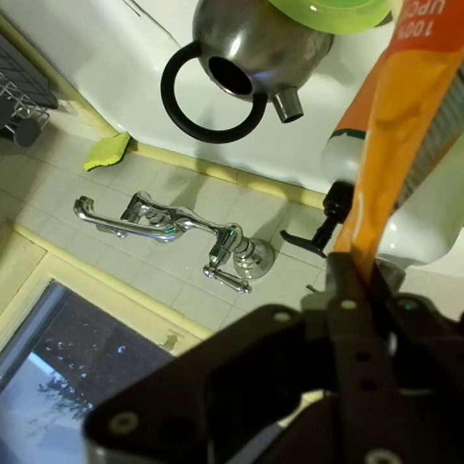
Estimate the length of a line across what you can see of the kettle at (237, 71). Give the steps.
Real span ≈ 17.4 cm
Opposite edges: (186, 45), (300, 105)
Span in the image = √((300 - 186)² + (105 - 45)²) = 129 px
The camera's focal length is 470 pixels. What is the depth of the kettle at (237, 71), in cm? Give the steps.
Depth = focal length · real span / span in the image = 470 · 17.4 / 129 = 63.4 cm
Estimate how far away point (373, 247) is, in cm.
15.2
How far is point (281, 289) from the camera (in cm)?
73.5
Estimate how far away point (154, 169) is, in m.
0.99
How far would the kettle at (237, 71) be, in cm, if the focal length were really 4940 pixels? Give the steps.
Depth = focal length · real span / span in the image = 4940 · 17.4 / 129 = 666.3 cm
